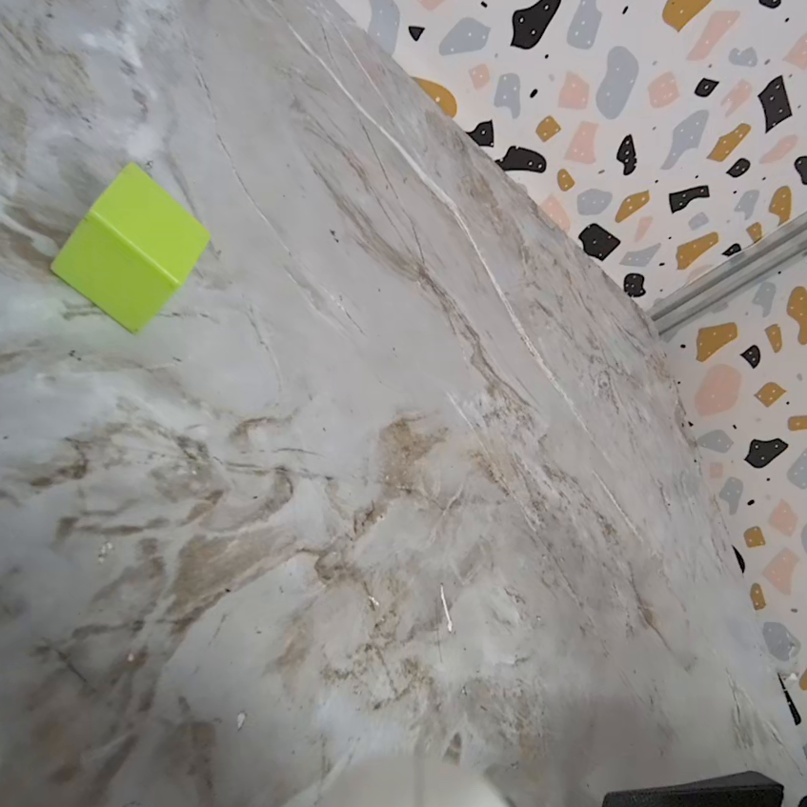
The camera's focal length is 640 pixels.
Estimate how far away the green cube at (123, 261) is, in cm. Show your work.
Real span ≈ 3.9 cm
Opposite edges: (92, 302), (173, 198)
Span in pixels = √((173 - 92)² + (302 - 198)²) = 132 px
Depth = focal length × real span / span in pixels = 640 × 3.9 / 132 = 18.9 cm
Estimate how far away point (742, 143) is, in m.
0.634
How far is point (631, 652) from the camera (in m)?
0.391
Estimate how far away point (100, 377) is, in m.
0.194
